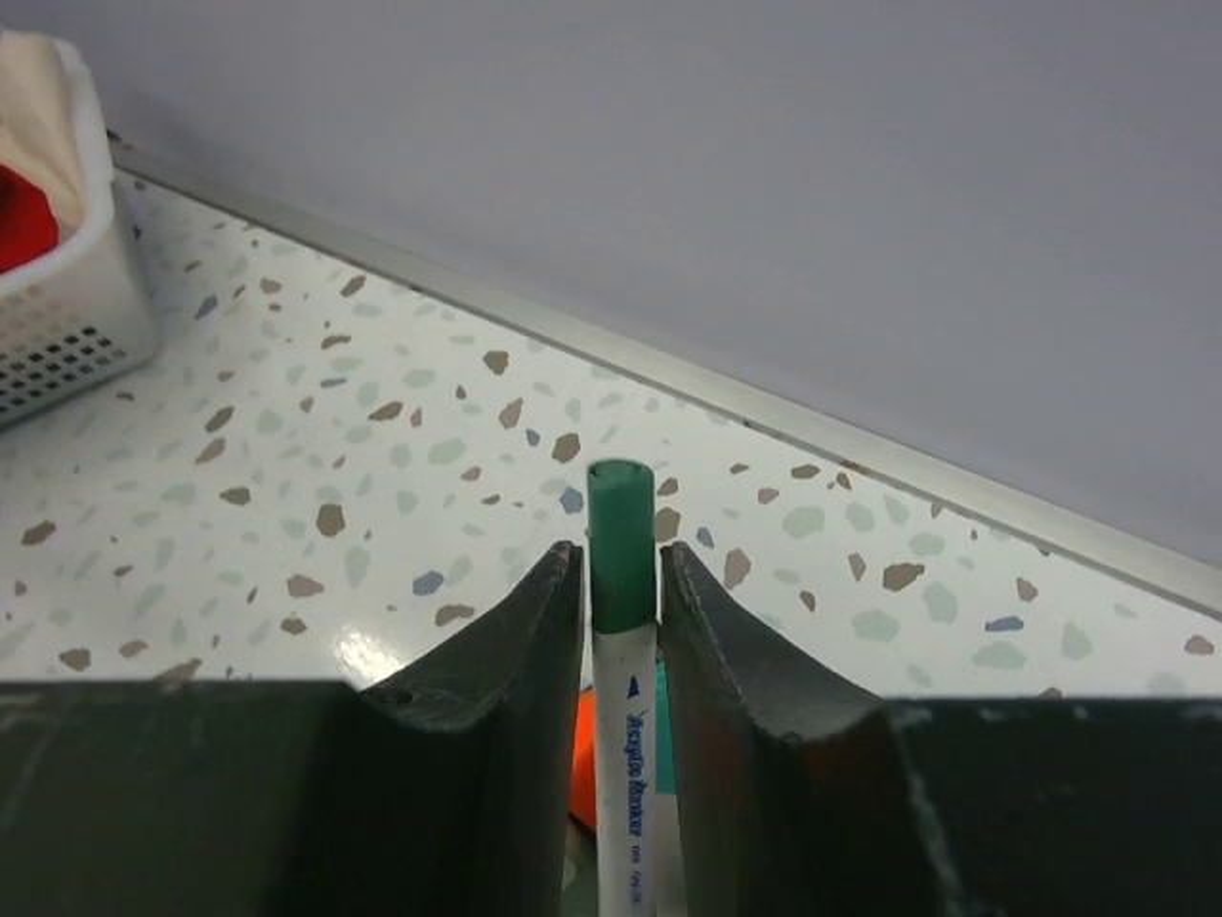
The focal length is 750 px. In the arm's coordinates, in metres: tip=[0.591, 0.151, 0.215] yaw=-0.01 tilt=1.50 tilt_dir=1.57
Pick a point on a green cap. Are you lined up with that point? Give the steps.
Green cap: at (619, 507)
Where the gripper would land if lowered vertically: (619, 560)
Gap right in the image ≈ 0.004 m
Gap up in the image ≈ -0.002 m
Image right, in the arm's axes = (cos(yaw), sin(yaw)) = (cos(-0.01), sin(-0.01)) = (1.000, -0.010)
Image up, in the arm's axes = (-sin(yaw), cos(yaw)) = (0.010, 1.000)
Move = gap right * image right + gap up * image up = 0.004 * (1.000, -0.010) + (-0.002) * (0.010, 1.000) = (0.004, -0.002) m
Target = tip + move = (0.591, 0.151) + (0.004, -0.002) = (0.595, 0.149) m
Distance to move = sqrt(0.004^2 + (-0.002)^2) = 0.004 m
Lined up (within 0.02 m)? 0.004 < 0.02, so yes
